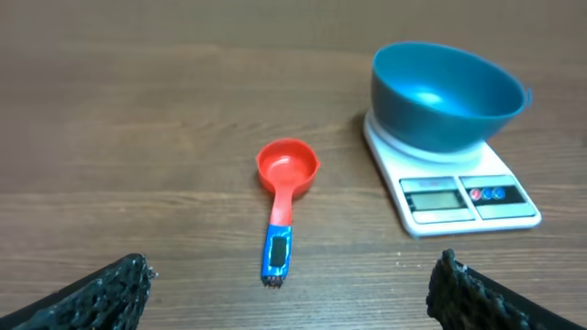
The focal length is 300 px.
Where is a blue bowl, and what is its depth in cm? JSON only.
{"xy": [447, 97], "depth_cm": 40.5}
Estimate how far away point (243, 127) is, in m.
0.400
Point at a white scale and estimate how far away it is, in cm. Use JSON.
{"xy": [459, 195], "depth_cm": 31.9}
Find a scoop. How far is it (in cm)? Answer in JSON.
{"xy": [288, 164], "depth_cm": 33.8}
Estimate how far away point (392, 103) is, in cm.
31.5
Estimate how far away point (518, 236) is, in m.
0.311
